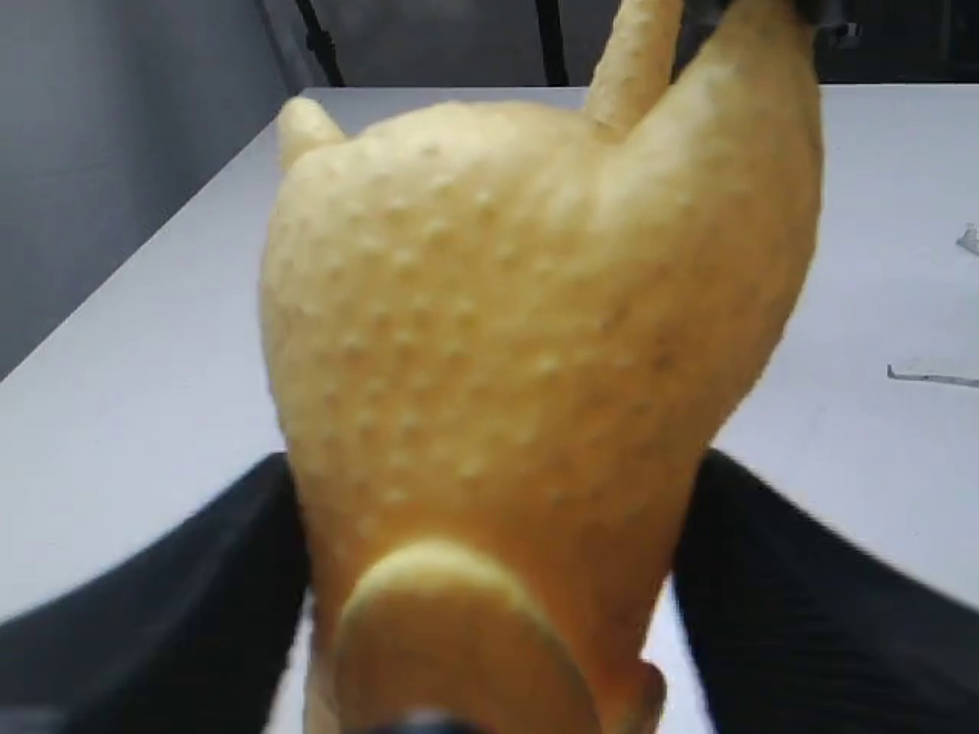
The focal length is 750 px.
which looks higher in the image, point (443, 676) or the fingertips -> The fingertips
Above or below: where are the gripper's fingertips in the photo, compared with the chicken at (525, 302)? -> Below
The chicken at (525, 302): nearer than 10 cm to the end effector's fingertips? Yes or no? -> Yes
